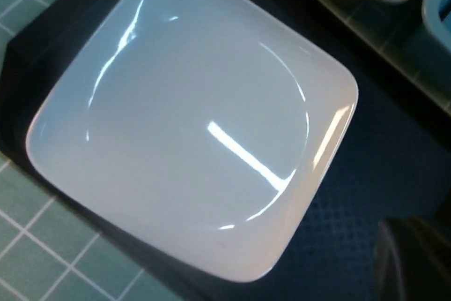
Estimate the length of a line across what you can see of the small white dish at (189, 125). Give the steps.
Real size ≈ 24.3 cm
Edge pixels: (82, 49), (313, 196)
Size in the image = sqrt((313 - 82)^2 + (196 - 49)^2) = 274 px
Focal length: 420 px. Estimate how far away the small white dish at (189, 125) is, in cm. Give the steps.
Depth = focal length * real size / size in the image = 420 * 24.3 / 274 = 37.2 cm
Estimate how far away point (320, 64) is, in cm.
41.4
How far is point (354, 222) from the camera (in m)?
0.413
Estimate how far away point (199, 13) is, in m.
0.410
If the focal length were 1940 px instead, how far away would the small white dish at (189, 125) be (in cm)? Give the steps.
Depth = focal length * real size / size in the image = 1940 * 24.3 / 274 = 172.1 cm
